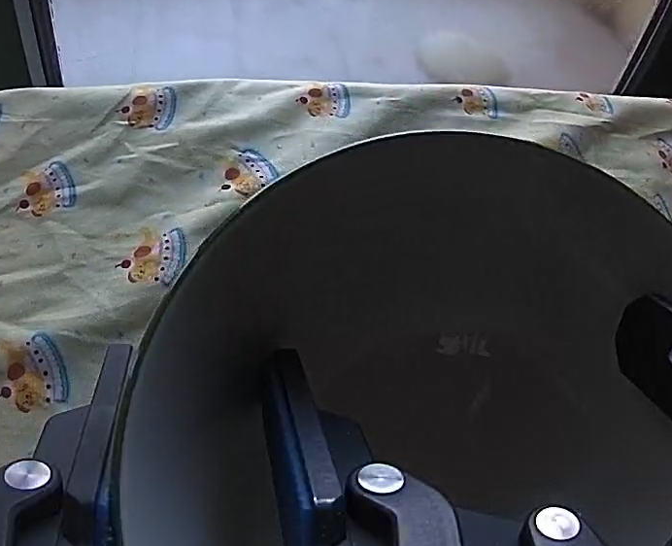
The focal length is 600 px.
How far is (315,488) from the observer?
0.270 ft

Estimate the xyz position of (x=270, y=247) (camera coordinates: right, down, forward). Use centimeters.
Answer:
(-1.1, -0.4, 10.4)

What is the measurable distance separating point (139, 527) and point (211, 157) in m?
0.29

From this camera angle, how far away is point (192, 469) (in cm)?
9.5

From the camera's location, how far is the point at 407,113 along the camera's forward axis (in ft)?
1.30

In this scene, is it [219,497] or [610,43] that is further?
[610,43]

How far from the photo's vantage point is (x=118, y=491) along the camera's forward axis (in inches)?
3.03

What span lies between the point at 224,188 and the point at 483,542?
0.28m

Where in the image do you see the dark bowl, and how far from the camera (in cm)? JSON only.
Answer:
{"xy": [435, 308], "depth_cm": 12.7}

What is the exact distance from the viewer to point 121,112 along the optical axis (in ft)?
1.14

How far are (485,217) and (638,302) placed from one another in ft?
0.14

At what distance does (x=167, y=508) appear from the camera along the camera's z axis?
8.7 cm

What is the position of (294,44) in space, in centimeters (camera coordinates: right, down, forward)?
(-3.7, -23.7, 59.0)

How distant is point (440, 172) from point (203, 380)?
0.196 feet

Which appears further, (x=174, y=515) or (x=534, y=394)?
(x=534, y=394)

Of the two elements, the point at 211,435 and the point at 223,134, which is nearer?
the point at 211,435

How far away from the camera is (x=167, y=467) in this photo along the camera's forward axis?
8.8 cm

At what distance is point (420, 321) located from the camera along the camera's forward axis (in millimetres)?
126
